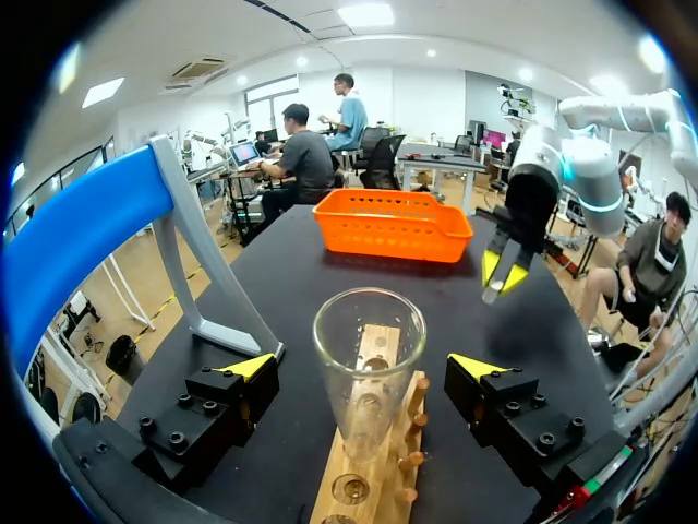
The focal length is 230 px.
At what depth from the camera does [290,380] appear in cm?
23.9

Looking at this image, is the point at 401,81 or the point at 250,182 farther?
the point at 401,81

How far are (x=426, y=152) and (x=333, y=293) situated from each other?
193.5 cm

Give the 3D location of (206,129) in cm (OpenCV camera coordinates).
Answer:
(-348.4, -326.1, 361.1)

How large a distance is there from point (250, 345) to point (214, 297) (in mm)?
159

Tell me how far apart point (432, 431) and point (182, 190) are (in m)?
0.324

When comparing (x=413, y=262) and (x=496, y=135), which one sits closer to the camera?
(x=413, y=262)

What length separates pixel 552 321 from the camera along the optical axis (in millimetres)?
280

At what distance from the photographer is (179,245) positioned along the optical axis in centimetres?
227.1

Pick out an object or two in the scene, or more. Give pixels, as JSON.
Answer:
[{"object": "wooden rack", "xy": [371, 480]}, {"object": "clear glass test tube", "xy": [370, 349]}]

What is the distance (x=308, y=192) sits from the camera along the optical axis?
1.604 meters

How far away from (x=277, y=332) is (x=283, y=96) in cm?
619.8

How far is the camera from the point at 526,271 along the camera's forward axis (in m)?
0.222

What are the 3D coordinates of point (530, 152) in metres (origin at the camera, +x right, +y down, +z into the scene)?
(0.248, -0.177, 0.235)

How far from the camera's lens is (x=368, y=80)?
359.9 centimetres

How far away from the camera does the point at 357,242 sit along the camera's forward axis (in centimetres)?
43.0

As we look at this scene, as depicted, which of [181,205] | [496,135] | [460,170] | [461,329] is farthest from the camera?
[496,135]

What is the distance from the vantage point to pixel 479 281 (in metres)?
0.373
